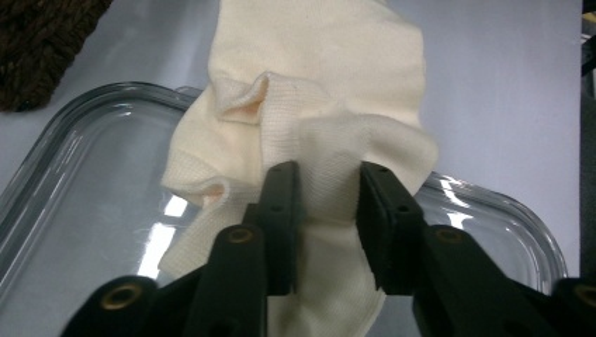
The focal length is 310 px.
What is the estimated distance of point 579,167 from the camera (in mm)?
140

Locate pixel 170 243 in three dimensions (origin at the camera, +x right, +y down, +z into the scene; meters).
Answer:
(-0.042, 0.025, 0.100)

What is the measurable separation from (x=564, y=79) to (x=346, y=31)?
0.120 metres

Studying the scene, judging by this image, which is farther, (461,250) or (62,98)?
(62,98)

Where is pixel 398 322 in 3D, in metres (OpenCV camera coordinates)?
(0.031, 0.047, 0.094)

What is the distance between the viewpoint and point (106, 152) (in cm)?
11.2

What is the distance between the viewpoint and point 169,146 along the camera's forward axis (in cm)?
10.5

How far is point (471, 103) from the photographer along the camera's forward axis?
14.2 cm

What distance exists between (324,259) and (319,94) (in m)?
0.054

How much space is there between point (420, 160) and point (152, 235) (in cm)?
9.6

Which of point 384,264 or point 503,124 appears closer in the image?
point 384,264

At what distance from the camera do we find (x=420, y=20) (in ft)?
0.501

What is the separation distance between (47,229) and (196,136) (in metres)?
0.059

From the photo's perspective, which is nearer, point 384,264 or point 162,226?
point 384,264

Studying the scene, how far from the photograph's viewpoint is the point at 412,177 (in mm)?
104

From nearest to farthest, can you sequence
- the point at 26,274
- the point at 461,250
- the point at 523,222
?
the point at 461,250 < the point at 26,274 < the point at 523,222

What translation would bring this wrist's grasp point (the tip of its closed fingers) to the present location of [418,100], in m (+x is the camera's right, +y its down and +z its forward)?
(0.042, -0.037, 0.017)

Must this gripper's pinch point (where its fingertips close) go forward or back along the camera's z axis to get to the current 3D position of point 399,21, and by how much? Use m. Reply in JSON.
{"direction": "forward", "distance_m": 0.029}

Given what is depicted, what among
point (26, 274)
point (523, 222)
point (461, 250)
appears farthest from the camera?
point (523, 222)

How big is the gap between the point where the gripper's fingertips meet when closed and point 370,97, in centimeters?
4.0

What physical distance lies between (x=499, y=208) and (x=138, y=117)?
149 millimetres

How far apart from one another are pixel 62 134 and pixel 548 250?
192mm

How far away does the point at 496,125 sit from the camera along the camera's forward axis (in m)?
0.140

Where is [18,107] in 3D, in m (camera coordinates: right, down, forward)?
(-0.101, -0.022, 0.109)

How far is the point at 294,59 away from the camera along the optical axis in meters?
0.110

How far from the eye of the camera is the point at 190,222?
0.315 ft

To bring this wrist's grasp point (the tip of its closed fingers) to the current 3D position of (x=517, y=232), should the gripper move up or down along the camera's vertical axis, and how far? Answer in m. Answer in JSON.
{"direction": "down", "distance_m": 0.018}
